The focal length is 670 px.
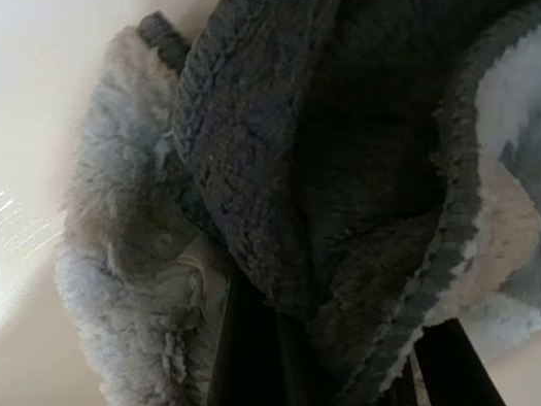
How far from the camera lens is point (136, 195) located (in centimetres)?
13.5

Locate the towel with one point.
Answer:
(390, 165)

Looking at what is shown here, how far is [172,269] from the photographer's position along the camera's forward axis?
136 mm

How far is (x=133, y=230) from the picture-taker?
0.443 ft

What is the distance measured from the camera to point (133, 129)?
0.132m
